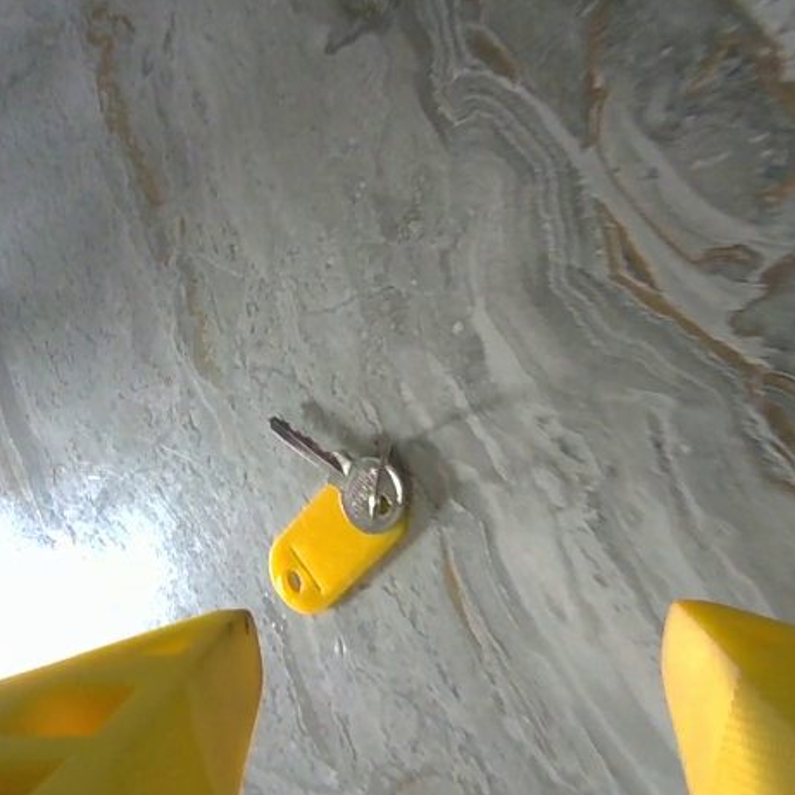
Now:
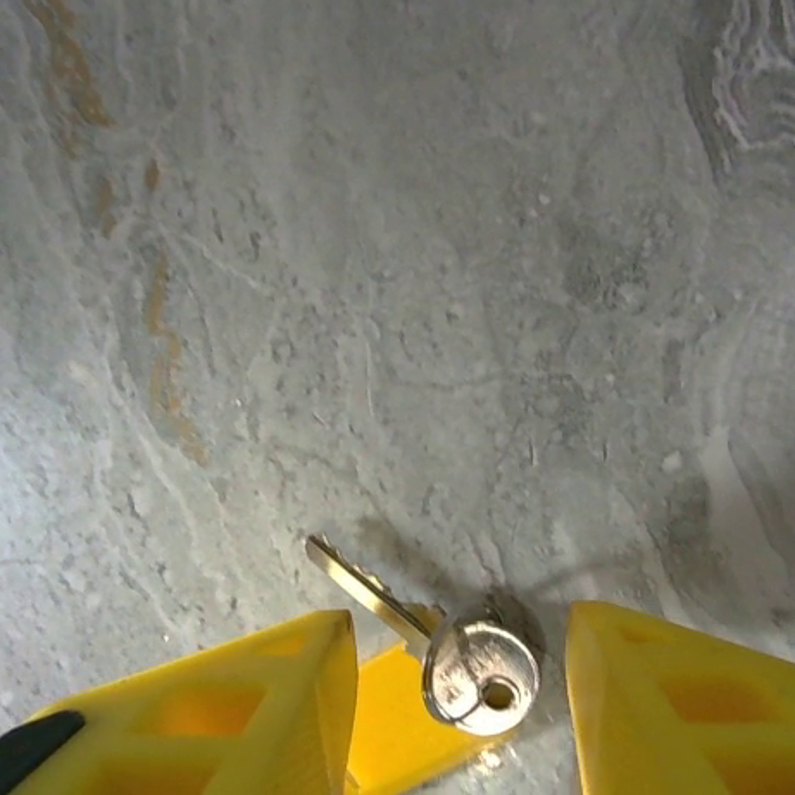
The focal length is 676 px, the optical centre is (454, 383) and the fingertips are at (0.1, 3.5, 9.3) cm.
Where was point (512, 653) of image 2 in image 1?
[387, 475]
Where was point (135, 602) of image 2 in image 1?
[198, 485]
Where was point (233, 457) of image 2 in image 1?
[236, 380]
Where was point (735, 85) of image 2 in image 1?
[444, 91]
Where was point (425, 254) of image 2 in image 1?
[310, 233]
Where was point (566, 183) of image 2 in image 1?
[372, 172]
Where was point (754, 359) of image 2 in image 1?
[488, 249]
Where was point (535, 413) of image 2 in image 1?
[379, 314]
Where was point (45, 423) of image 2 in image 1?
[148, 381]
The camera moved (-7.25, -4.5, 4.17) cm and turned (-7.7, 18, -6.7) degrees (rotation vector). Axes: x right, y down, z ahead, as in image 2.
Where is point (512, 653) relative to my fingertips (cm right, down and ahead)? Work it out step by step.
Match in image 1: (387, 475)
Lens distortion: small
Corrected for the turn = (387, 475) rotated by (7.7, -18, 6.7) degrees = (154, 365)
Parallax in x = 154 - 512 = -358 px
Pixels from centre = 154 - 454 = -300 px
Depth = (focal length * move right - pixels from centre * move ahead) / parallax = (676 * (-7.25) - (-300) * 4.17) / (-358) = (-4901 - (-1251)) / (-358) = -3650 / (-358) = 10.2 cm
Right of the camera = (x - centre x) * depth / focal length = (512 - 454) * 10.2 / 676 = 0.9 cm
Down from the camera = (y - centre y) * depth / focal length = (653 - 383) * 10.2 / 676 = 4.1 cm
From the fingertips = (right, down, depth) - fingertips = (0.9, 4.1, 10.2) - (0.1, 3.5, 9.3) = (0.8, 0.6, 0.9) cm
Between the fingers? maybe
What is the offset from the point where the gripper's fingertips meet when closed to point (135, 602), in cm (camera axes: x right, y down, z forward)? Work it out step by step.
Match in image 1: (198, 485)
Lens distortion: small
Corrected for the turn = (198, 485) rotated by (7.7, -18, 6.7) degrees = (-91, 354)
Parallax in y = 354 - 602 = -248 px
Pixels from centre = 354 - 383 = -29 px
Depth = (focal length * move down - pixels from centre * move ahead) / parallax = (676 * (-4.5) - (-29) * 4.17) / (-248) = (-3042 - (-120.93)) / (-248) = -2921.07 / (-248) = 11.8 cm
Right of the camera = (x - centre x) * depth / focal length = (135 - 454) * 11.8 / 676 = -5.6 cm
Down from the camera = (y - centre y) * depth / focal length = (602 - 383) * 11.8 / 676 = 3.8 cm
From the fingertips = (right, down, depth) - fingertips = (-5.6, 3.8, 11.8) - (0.1, 3.5, 9.3) = (-5.7, 0.3, 2.5) cm
Between the fingers? no
